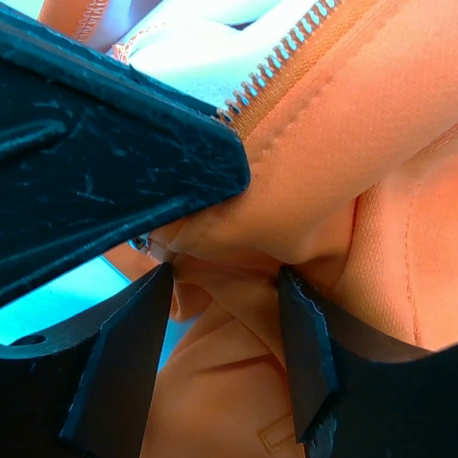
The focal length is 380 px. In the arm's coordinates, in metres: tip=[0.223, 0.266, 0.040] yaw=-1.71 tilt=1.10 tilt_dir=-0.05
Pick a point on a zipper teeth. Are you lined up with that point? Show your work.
Zipper teeth: at (319, 13)
Going straight down, the gripper lands at: (224, 276)
Error right in the picture ≈ 0.037 m
Error up in the picture ≈ 0.050 m
Picture right, in the arm's axes = (cos(yaw), sin(yaw)) = (cos(-1.71), sin(-1.71)) = (-0.139, -0.990)
Picture up, in the arm's axes = (-sin(yaw), cos(yaw)) = (0.990, -0.139)
Move = error right · picture right + error up · picture up = 0.037 · (-0.139, -0.990) + 0.050 · (0.990, -0.139) = (0.044, -0.044) m
New position = tip + move = (0.223, 0.266) + (0.044, -0.044) = (0.267, 0.222) m
Distance to move = √(0.044² + (-0.044)²) = 0.062 m
Lined up (within 0.02 m)? 0.062 ≥ 0.02, so no
